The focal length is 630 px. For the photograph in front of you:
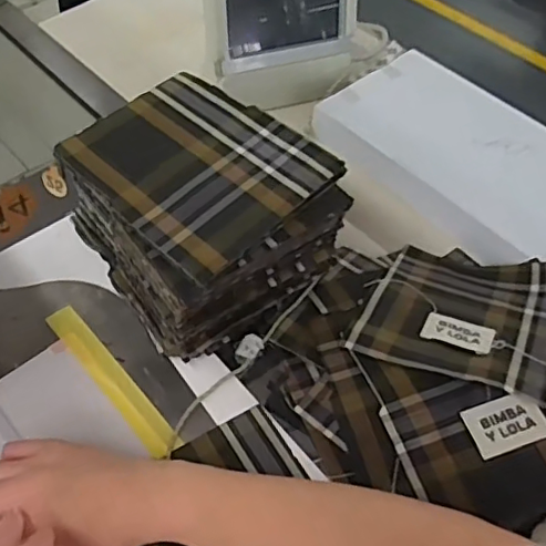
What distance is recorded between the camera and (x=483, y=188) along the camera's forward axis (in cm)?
63.1

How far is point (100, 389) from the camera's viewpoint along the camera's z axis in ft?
1.582

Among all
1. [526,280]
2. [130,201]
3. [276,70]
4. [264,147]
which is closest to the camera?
[130,201]

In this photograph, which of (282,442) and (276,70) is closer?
(282,442)

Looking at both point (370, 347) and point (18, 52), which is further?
point (18, 52)

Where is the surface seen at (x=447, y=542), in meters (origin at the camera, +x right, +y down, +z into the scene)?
(0.101, 0.161, 0.401)

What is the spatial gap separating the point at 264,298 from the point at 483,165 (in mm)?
267

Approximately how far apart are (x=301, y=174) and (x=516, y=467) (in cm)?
25.1

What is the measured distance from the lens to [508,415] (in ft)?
1.556

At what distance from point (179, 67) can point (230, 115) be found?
25.6 cm

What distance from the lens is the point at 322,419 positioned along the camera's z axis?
19.42 inches

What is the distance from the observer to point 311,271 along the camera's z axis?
21.90 inches

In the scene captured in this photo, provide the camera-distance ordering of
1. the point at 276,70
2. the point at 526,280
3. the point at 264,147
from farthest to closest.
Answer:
1. the point at 276,70
2. the point at 526,280
3. the point at 264,147

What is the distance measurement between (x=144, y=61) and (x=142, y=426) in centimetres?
45.6

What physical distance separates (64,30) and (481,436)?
665mm

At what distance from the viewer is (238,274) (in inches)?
17.49

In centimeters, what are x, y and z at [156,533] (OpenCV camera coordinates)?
(-7.2, 15.9, 37.8)

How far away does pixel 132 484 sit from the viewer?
382 mm

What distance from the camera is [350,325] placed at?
0.530 meters

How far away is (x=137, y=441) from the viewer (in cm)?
46.2

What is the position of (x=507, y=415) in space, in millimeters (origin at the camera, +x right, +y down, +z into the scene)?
(158, 99, 475)

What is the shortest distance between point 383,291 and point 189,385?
7.37 inches
